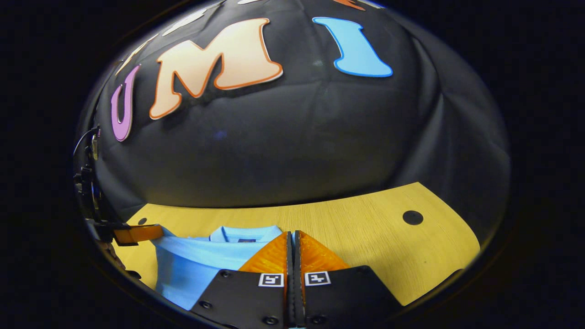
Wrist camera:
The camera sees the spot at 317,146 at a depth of 30.1 cm.
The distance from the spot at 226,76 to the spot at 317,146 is 26.2 cm.
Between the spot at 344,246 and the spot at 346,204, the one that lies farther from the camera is the spot at 346,204.
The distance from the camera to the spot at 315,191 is 35.4 cm.
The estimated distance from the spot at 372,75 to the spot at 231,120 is 34.0 cm.
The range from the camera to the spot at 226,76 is 21.8 cm.
